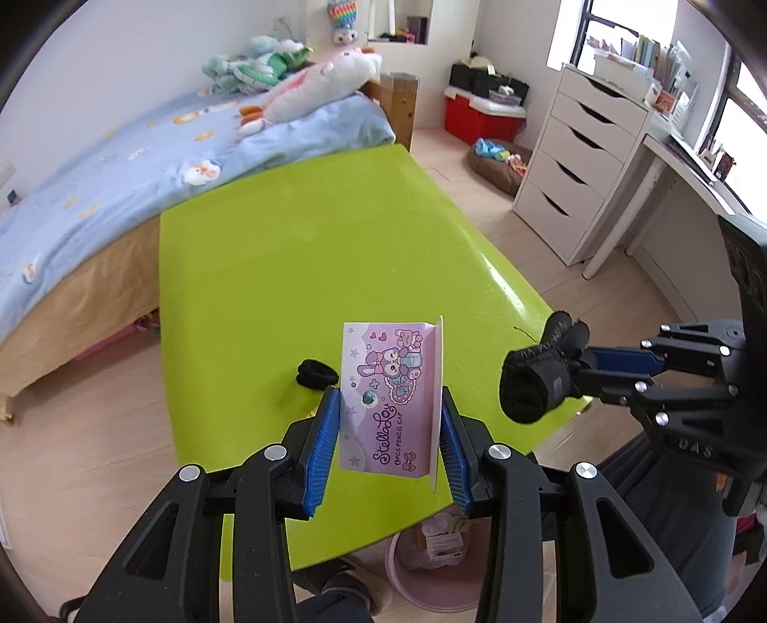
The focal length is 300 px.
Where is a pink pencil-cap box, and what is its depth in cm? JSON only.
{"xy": [389, 398], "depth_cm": 10.5}
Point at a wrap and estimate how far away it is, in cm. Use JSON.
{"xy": [532, 379], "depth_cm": 13.2}
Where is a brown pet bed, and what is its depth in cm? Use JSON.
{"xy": [499, 163], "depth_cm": 115.6}
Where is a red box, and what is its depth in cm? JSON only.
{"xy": [480, 115], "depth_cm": 124.1}
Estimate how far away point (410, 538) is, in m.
0.471
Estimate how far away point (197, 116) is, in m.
0.703
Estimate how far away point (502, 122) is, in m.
1.272
